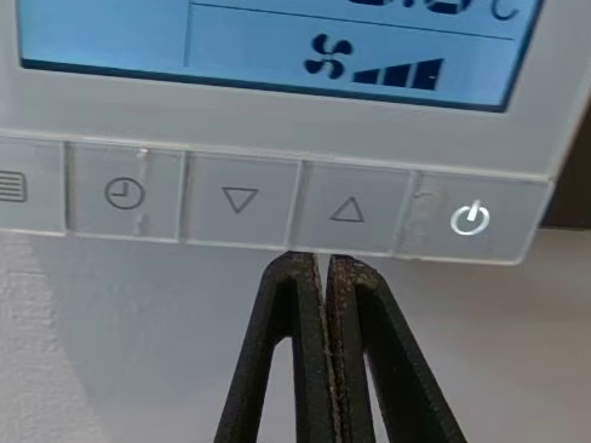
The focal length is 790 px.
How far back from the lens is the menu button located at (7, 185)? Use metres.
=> 0.107 m
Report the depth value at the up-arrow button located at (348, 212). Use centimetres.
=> 11.4 cm
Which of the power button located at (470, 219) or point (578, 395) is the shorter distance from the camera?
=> the power button located at (470, 219)
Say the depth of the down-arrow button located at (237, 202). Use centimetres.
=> 11.2 cm
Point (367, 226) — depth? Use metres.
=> 0.116 m
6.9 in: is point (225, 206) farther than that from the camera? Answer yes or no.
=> no
